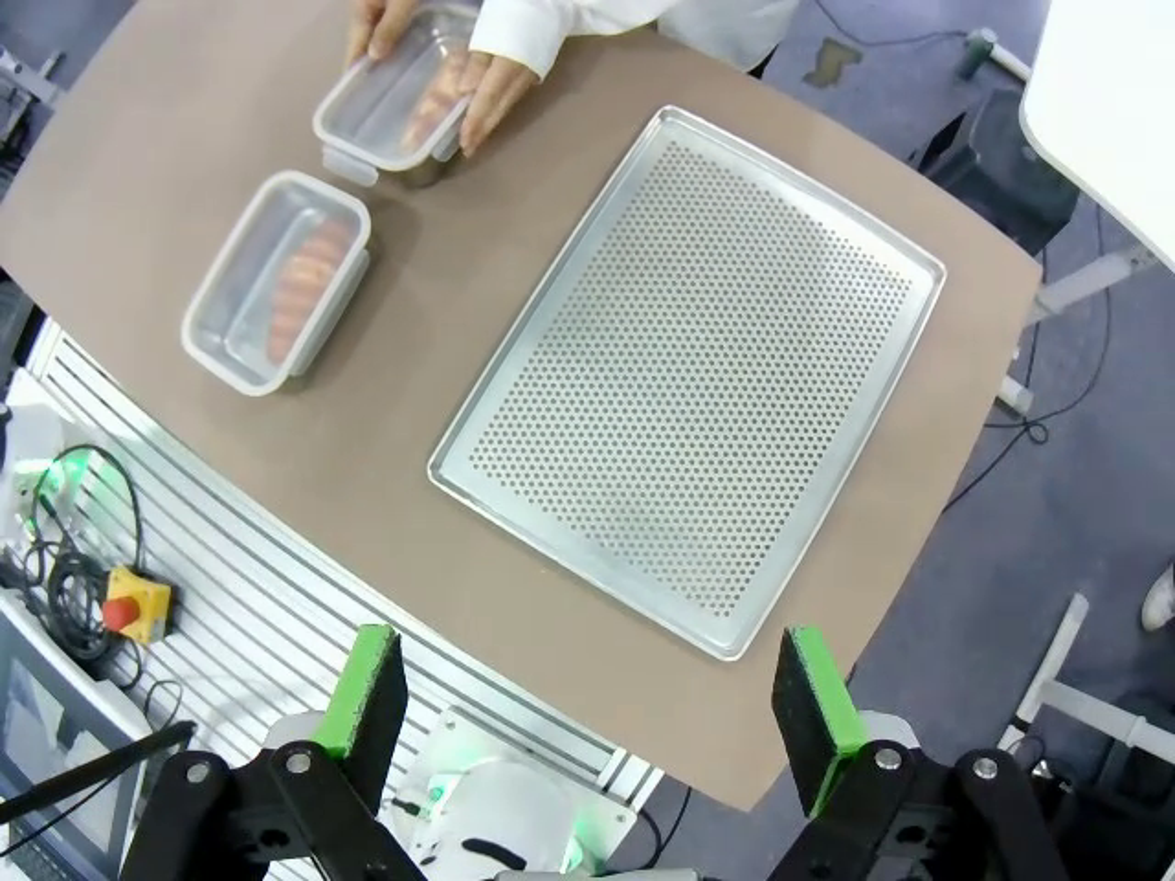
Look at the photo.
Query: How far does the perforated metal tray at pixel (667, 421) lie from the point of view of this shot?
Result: 0.551 metres
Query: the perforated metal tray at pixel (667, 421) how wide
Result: 0.309 metres
